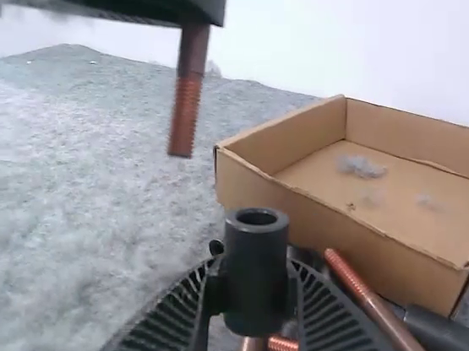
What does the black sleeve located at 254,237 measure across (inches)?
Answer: 0.8 in
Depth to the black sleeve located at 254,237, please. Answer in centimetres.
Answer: 10.3 cm
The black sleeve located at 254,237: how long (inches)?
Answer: 1.5 in
